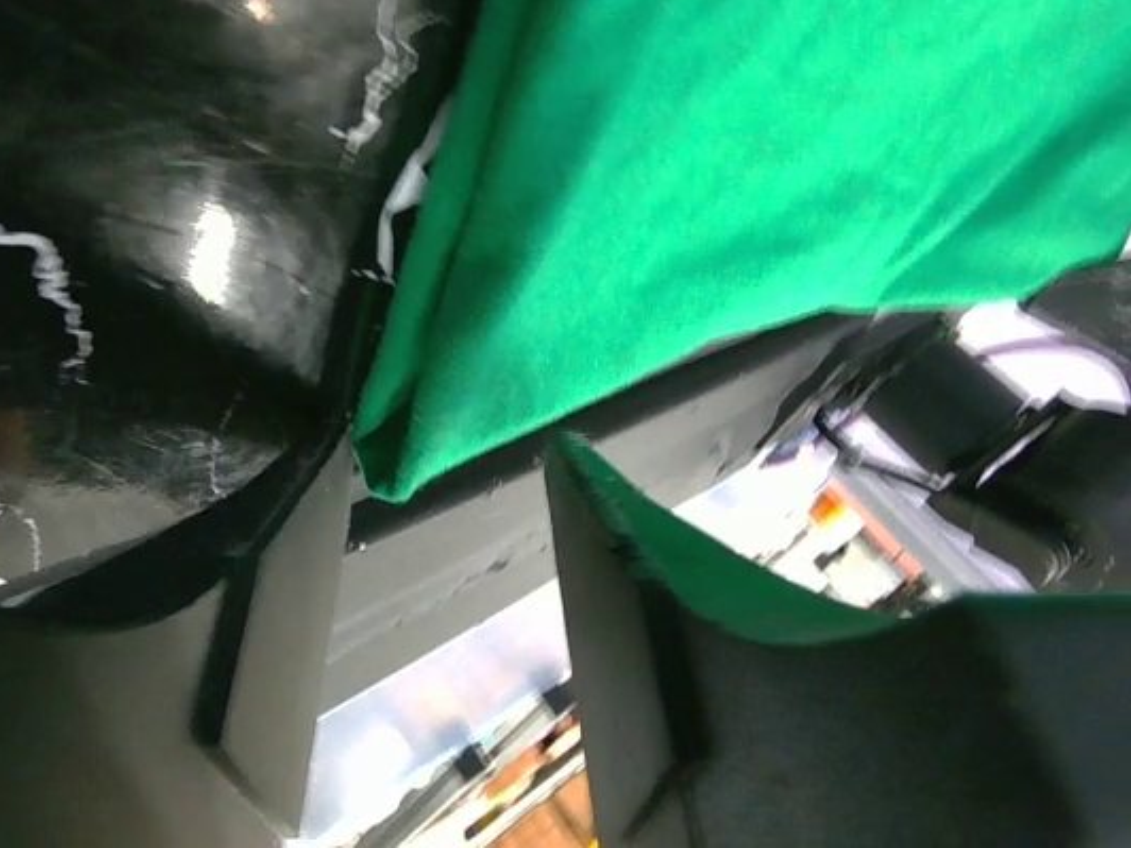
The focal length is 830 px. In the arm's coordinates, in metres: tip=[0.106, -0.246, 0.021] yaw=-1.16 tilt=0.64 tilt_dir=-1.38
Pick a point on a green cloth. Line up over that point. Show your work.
Green cloth: at (789, 73)
Going straight down, the gripper lands at: (445, 452)
Error right in the image ≈ 0.067 m
Error up in the image ≈ 0.051 m
Image right, in the arm's axes = (cos(yaw), sin(yaw)) = (cos(-1.16), sin(-1.16)) = (0.399, -0.917)
Image up, in the arm's axes = (-sin(yaw), cos(yaw)) = (0.917, 0.399)
Move = error right × image right + error up × image up = 0.067 × (0.399, -0.917) + 0.051 × (0.917, 0.399) = (0.073, -0.041) m
Target = tip + move = (0.106, -0.246) + (0.073, -0.041) = (0.179, -0.287) m
Distance to move = √(0.073² + (-0.041)²) = 0.084 m
Lined up before the move (within 0.02 m)? 0.084 ≥ 0.02, so no
